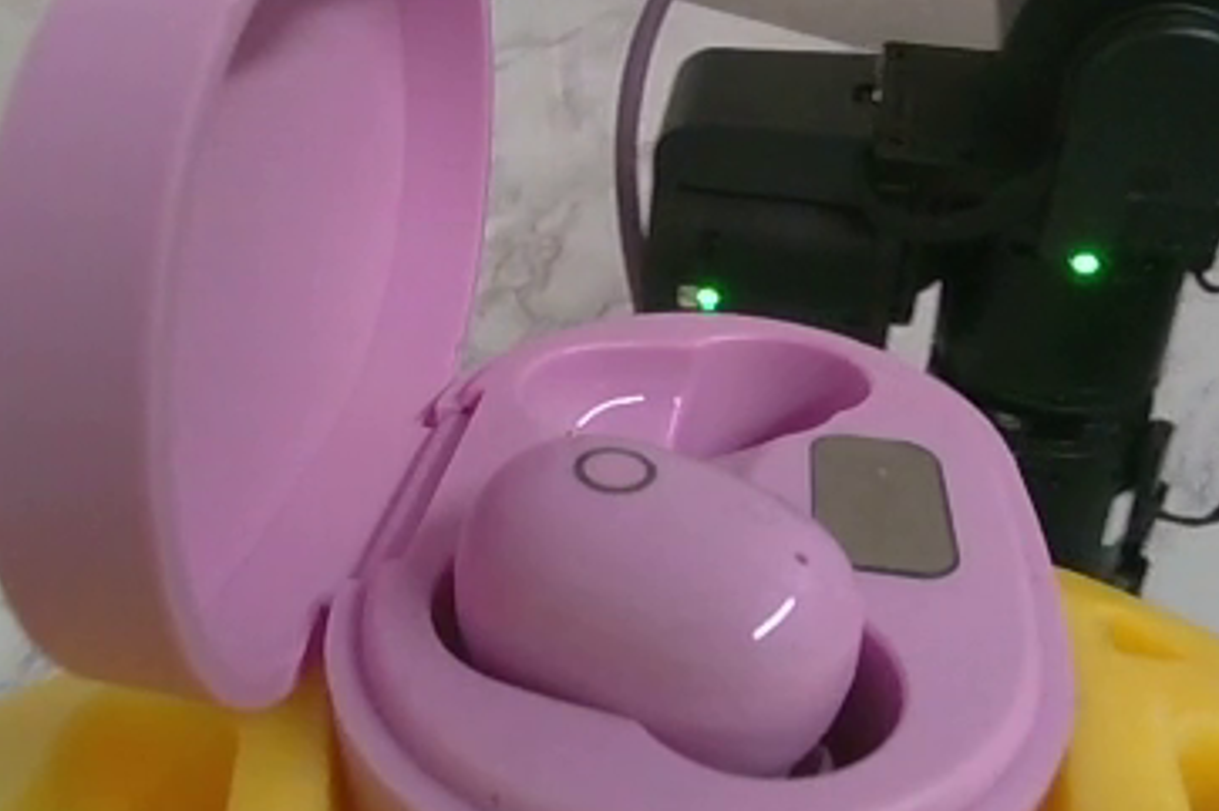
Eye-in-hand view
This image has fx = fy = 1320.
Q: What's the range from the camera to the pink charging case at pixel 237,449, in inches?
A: Roughly 3.0 in.
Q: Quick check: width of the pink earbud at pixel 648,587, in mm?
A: Roughly 13 mm.
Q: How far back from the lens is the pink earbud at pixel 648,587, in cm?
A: Roughly 6.1 cm.
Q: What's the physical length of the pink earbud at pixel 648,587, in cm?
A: Roughly 2.0 cm.
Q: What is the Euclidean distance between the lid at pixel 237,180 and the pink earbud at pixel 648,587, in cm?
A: Roughly 3.4 cm.
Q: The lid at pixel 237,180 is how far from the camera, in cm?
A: Roughly 7.5 cm.
